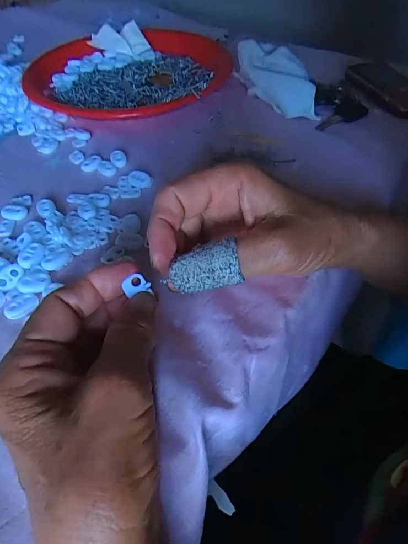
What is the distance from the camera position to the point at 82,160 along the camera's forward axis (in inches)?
14.43

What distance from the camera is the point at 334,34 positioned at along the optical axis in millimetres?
970

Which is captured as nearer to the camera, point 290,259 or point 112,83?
point 290,259

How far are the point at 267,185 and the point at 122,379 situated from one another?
5.17 inches

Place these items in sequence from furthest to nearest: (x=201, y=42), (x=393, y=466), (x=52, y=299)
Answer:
(x=201, y=42)
(x=393, y=466)
(x=52, y=299)

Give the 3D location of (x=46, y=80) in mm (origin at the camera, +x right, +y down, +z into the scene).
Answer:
(-201, -245, 467)

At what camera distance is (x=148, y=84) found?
0.464 metres

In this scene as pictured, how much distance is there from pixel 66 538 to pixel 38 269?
0.192 meters

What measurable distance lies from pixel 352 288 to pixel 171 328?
0.468 ft

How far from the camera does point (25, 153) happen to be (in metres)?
0.383

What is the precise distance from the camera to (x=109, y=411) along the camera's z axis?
5.21 inches

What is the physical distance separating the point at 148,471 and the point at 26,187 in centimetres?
29.9

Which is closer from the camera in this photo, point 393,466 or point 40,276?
point 393,466

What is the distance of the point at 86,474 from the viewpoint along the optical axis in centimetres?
12.2

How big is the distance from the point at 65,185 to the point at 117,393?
26.4 centimetres

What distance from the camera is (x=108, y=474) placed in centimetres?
12.3

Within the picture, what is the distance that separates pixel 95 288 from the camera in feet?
0.606

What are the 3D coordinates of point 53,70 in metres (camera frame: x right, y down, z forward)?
(-0.200, -0.267, 0.485)

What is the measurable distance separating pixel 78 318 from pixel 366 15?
1.155 meters

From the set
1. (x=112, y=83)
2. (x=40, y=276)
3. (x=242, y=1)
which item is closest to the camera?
(x=40, y=276)

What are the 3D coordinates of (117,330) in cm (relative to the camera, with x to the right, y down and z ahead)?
(-3.9, 2.6, 16.5)

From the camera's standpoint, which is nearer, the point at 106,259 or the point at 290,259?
the point at 290,259

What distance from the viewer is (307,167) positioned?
0.353 meters
